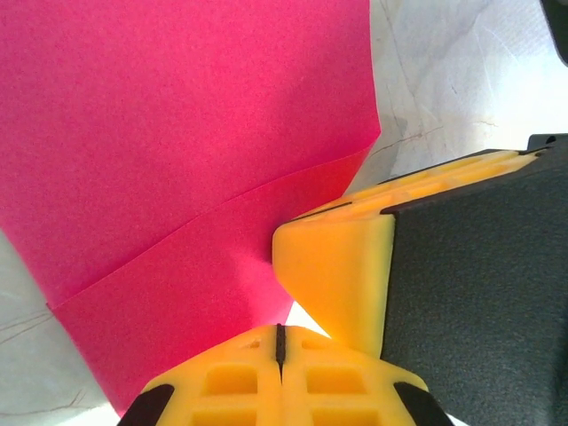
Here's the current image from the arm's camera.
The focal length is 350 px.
* **true distance the point at (255, 111) to the point at (525, 261) (mm):** 63
* **depth reading for the point at (26, 408) (mm):** 73
* **direct distance the point at (122, 199)–the point at (520, 359) (mm):** 83
* **direct distance the point at (90, 347)–the point at (26, 408) (mm):** 17
* **range to the point at (90, 347) (mm):** 77
